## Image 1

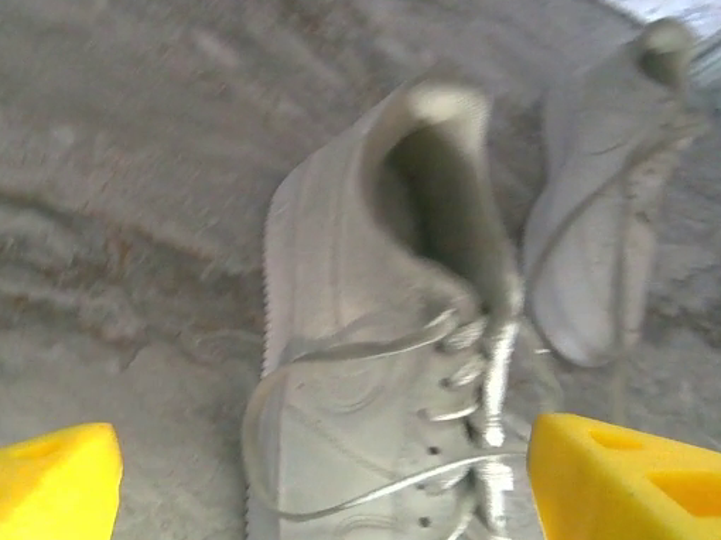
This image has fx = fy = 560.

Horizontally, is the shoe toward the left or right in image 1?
right
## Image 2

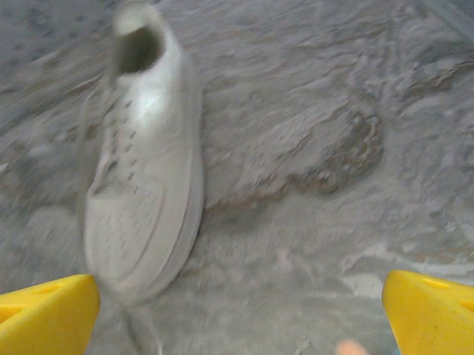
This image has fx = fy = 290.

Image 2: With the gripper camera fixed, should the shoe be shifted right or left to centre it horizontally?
right
